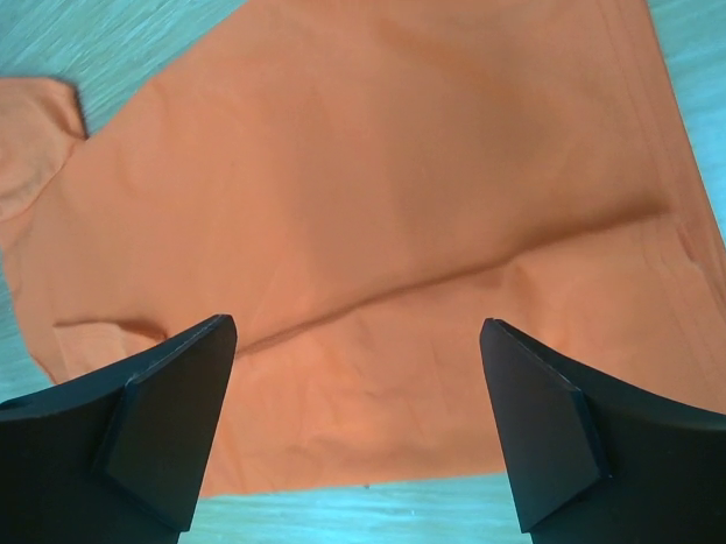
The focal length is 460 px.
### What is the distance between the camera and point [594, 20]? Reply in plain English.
The camera is 199 millimeters from point [594, 20].

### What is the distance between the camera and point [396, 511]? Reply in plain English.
The camera is 329 millimeters from point [396, 511].

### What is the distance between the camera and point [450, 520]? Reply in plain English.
The camera is 311 millimeters from point [450, 520].

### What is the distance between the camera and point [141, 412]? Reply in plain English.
The camera is 87 millimeters from point [141, 412].

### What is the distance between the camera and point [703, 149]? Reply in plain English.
The camera is 196 millimeters from point [703, 149].

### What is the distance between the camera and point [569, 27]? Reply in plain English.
The camera is 204 millimeters from point [569, 27].

